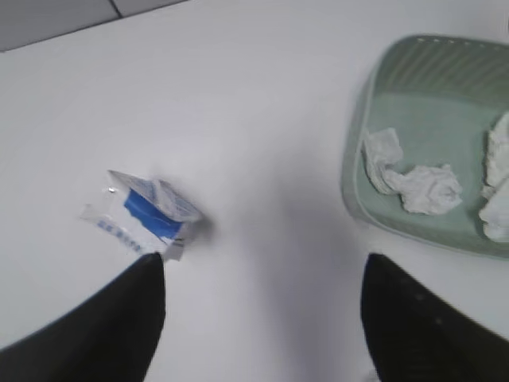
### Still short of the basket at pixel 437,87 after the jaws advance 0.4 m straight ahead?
no

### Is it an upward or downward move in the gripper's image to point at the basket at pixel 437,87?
Go up.

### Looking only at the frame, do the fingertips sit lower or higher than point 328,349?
The fingertips are higher in the frame.

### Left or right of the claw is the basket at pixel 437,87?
Right, judging by the image.

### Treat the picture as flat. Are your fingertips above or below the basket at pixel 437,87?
In the picture, the fingertips are below the basket at pixel 437,87.

